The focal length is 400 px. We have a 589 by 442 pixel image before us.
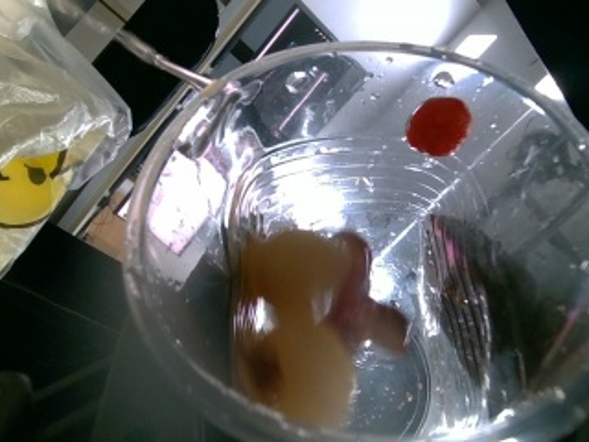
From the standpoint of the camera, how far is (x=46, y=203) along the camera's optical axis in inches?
10.77

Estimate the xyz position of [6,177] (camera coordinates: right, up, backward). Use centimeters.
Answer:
(-18.6, 2.8, -26.4)

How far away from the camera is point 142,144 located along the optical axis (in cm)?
163.0

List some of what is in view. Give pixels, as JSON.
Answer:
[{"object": "red blob", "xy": [440, 126]}, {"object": "bag", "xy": [4, 139]}]

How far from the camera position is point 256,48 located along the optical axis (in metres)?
1.997

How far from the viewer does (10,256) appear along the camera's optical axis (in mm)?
279

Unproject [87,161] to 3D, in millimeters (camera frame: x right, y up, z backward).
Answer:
(-136, 40, -268)

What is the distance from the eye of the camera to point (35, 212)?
0.898 feet

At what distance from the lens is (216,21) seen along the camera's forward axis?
929mm

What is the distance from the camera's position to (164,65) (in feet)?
3.041

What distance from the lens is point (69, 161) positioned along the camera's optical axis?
0.866ft
